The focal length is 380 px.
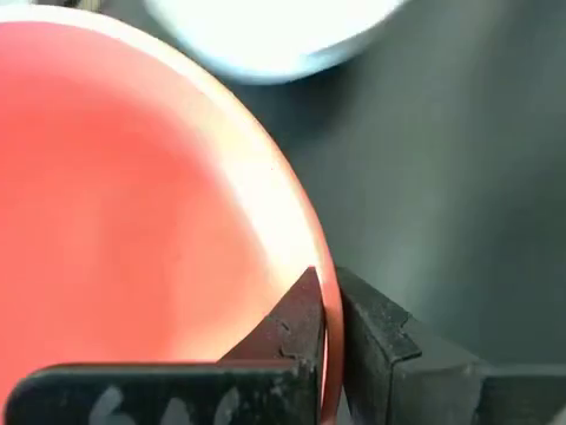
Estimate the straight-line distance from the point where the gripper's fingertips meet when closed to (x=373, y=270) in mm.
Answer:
155

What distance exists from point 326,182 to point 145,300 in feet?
0.513

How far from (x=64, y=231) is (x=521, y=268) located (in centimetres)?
27.0

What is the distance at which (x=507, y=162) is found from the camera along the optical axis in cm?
26.9

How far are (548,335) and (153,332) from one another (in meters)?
0.247

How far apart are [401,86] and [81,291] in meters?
0.247

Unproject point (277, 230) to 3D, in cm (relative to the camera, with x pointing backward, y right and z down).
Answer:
(-12.4, -0.2, 0.6)

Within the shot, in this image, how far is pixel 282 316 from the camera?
0.242 feet

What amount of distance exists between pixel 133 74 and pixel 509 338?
26.4 cm

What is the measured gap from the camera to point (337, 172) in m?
0.271

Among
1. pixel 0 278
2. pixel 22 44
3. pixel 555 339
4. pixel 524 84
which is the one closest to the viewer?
pixel 22 44

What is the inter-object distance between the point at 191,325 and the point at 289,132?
0.559 feet

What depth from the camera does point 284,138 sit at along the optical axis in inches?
10.92

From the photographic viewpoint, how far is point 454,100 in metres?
0.280

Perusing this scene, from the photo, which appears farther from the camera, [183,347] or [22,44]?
[183,347]

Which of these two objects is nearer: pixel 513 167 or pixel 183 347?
pixel 183 347

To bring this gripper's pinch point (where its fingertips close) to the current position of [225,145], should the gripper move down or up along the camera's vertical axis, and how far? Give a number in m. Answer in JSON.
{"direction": "up", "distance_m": 0.041}

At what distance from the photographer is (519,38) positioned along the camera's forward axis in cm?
28.9

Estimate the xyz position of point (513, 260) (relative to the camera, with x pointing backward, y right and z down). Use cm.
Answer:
(-25.4, 15.7, 3.3)

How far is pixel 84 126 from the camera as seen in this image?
130mm

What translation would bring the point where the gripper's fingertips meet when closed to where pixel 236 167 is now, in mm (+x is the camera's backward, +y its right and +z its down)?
(-15, -28, -35)

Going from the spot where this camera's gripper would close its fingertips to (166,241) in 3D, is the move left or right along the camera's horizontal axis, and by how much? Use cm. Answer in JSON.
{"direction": "left", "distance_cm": 5.7}

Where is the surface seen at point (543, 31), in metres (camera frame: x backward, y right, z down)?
(-0.290, 0.202, -0.141)

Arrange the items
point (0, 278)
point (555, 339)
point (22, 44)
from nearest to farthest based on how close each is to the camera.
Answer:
point (22, 44), point (0, 278), point (555, 339)

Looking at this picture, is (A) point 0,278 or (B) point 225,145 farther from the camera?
(A) point 0,278

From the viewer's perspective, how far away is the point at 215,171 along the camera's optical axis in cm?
13.1

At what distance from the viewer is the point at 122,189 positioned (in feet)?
0.471
